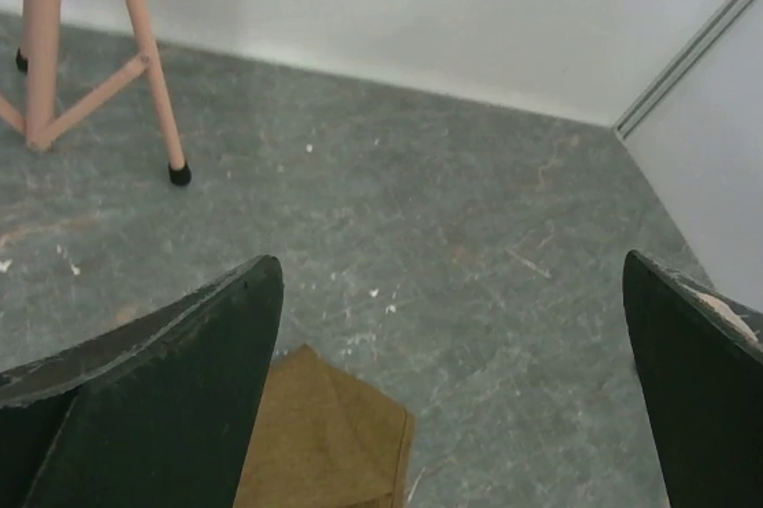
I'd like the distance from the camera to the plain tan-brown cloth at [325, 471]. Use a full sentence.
In camera coordinates, the plain tan-brown cloth has a depth of 43.3 centimeters.
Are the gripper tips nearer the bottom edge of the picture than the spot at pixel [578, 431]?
No.
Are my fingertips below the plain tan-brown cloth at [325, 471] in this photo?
No.
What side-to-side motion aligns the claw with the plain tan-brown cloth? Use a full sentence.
Compared with the fingertips, the plain tan-brown cloth sits off to the side by 9.5 centimeters to the left.
